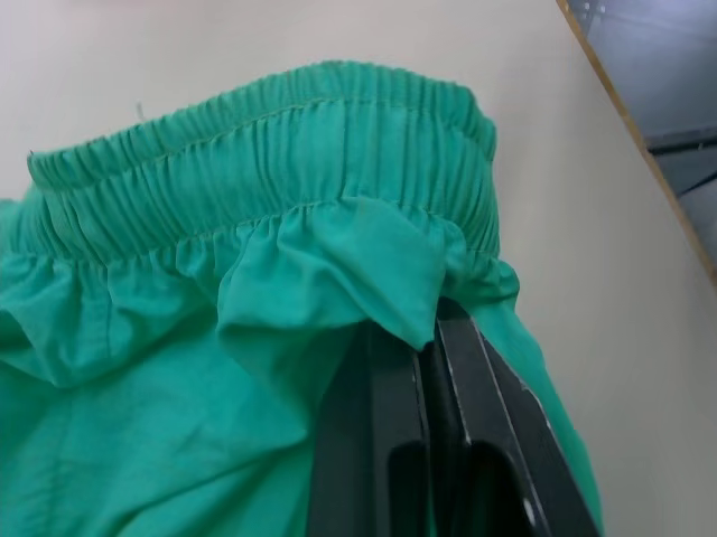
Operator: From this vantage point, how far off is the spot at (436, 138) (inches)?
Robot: Roughly 3.3 inches.
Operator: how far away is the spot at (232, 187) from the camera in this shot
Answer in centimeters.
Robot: Roughly 8.7 centimeters.
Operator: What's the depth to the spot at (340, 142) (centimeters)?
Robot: Roughly 8.0 centimeters.
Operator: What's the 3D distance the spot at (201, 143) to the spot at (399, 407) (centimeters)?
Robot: Roughly 6.3 centimeters.
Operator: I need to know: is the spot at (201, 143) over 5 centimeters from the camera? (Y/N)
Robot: Y.
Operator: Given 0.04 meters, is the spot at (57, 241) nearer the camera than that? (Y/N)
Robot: N.
